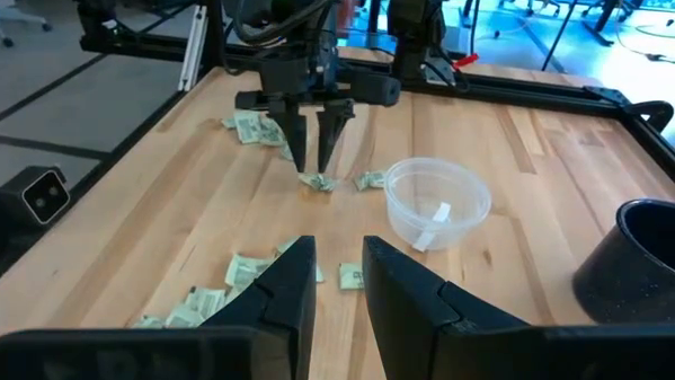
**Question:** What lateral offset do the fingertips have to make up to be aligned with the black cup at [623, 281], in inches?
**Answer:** 9.5 inches to the right

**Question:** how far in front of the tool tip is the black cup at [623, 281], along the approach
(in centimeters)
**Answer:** about 15.4 centimeters

